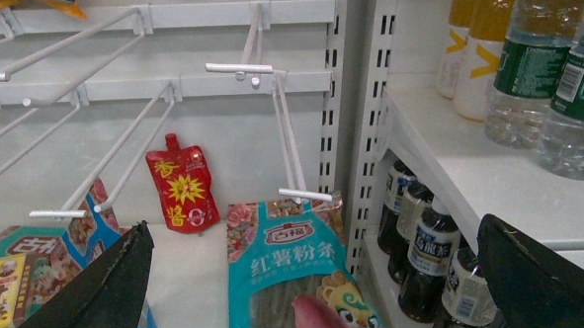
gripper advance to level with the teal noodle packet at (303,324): 0.223 metres
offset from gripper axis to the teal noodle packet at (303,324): right by 0.024 metres and down by 0.341 metres
